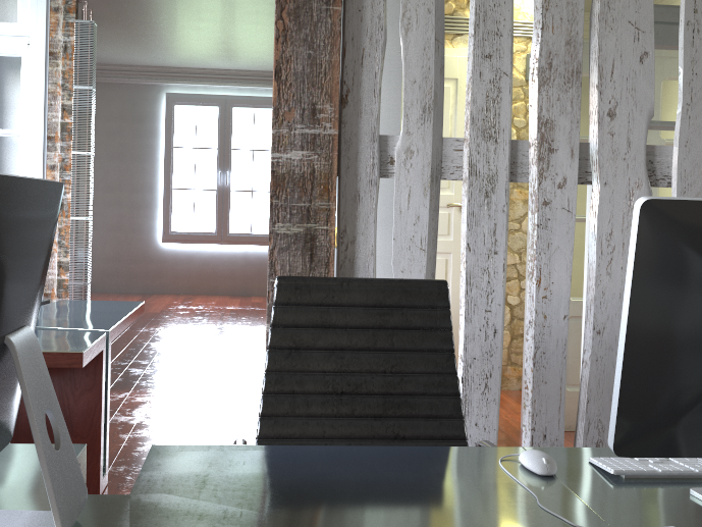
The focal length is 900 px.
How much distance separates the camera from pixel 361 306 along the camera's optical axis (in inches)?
84.4

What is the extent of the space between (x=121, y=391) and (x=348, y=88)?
379cm

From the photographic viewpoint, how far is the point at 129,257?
11979mm

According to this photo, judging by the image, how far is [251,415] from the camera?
204 inches

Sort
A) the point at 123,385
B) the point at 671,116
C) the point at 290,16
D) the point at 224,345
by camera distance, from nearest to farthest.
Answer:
1. the point at 290,16
2. the point at 123,385
3. the point at 671,116
4. the point at 224,345

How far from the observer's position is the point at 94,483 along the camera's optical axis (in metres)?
3.64

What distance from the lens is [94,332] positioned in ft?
12.0

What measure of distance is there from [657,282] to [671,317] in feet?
0.20

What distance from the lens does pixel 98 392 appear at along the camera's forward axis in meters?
3.62

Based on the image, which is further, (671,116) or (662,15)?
(671,116)

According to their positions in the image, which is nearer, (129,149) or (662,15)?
(662,15)

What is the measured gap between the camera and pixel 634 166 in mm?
2544

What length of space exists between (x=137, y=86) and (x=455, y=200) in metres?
7.08

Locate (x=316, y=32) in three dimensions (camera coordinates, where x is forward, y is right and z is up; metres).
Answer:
(2.39, -0.09, 0.62)

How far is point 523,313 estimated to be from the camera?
6.16 metres

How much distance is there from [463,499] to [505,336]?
479 cm

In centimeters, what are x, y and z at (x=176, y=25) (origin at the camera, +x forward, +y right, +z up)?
(903, -176, 240)

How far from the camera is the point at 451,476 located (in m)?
1.56

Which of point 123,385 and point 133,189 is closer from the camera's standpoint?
point 123,385

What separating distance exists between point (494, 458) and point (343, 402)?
0.50 meters

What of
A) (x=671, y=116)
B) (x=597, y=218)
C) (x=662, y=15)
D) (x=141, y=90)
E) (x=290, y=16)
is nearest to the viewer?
(x=290, y=16)

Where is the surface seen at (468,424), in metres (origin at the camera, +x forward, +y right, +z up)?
(2.54, 0.33, -0.45)

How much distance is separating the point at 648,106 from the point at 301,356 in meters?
1.23
